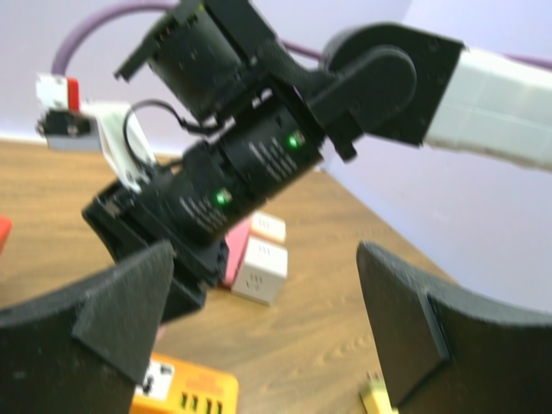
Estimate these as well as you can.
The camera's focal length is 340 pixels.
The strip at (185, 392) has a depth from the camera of 11.2 inches.
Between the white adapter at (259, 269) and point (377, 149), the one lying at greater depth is point (377, 149).
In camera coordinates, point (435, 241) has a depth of 32.5 inches.
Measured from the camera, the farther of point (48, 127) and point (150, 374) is point (150, 374).
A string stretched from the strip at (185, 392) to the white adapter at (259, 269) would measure 7.0 inches.
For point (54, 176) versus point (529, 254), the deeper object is point (529, 254).
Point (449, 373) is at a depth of 2.9 inches.
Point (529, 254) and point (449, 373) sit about 30.7 inches from each other.
